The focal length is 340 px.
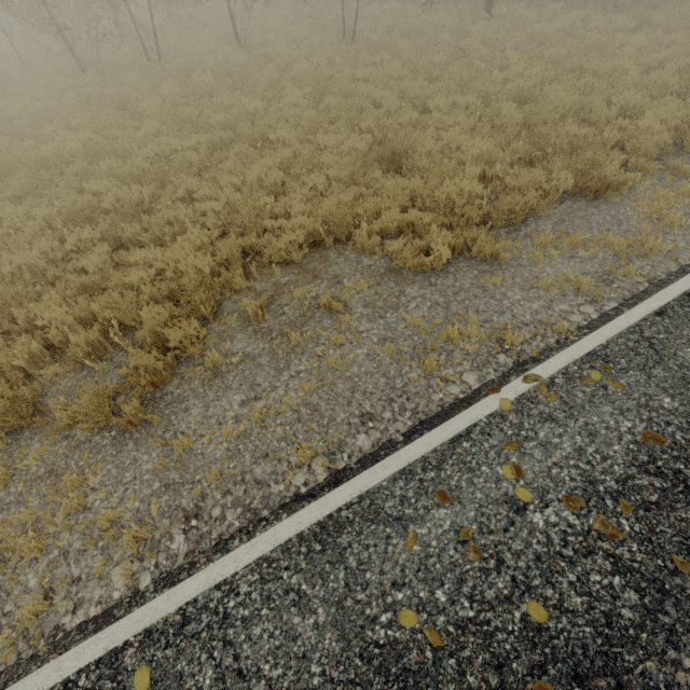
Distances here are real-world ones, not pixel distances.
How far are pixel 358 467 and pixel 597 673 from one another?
2161 mm

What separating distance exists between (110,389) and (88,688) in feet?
8.71

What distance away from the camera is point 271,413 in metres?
4.03

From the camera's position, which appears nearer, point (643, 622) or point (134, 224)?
point (643, 622)

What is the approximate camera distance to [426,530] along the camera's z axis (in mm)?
2967

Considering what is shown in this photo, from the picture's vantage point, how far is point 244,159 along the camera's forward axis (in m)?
7.61

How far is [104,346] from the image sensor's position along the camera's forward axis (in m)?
4.88

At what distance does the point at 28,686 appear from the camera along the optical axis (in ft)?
8.52

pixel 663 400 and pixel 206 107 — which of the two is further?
pixel 206 107

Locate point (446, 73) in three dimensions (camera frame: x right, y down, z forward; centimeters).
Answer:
(309, -822, 1046)

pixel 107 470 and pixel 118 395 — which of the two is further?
pixel 118 395

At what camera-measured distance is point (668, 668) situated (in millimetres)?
2281

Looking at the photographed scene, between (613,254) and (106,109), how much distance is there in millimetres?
14275

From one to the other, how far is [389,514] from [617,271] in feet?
15.0

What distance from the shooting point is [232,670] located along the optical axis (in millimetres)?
2518

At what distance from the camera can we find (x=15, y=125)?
10.9 m

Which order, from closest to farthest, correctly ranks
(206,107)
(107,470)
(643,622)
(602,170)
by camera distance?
(643,622)
(107,470)
(602,170)
(206,107)

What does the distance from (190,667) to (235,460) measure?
163cm

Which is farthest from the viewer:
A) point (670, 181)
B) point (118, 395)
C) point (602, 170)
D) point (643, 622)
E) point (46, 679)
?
point (670, 181)

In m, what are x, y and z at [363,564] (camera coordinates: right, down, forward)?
(0.16, 1.82, 2.86)

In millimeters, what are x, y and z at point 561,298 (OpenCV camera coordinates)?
(2984, -647, 4762)

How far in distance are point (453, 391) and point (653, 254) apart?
399cm

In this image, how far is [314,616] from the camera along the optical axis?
105 inches
